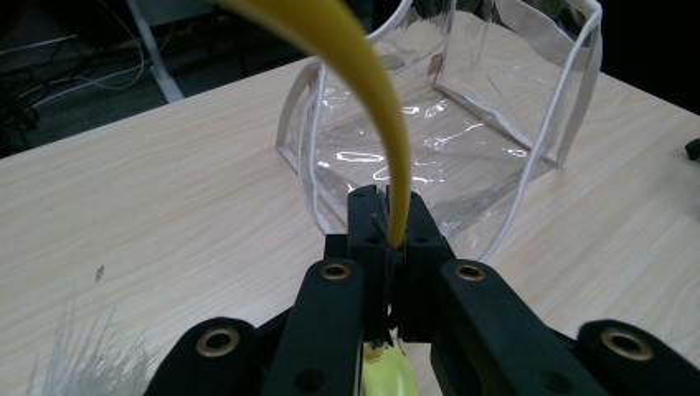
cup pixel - can't see any cup
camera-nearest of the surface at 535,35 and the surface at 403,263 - the surface at 403,263
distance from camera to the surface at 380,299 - 0.085 m
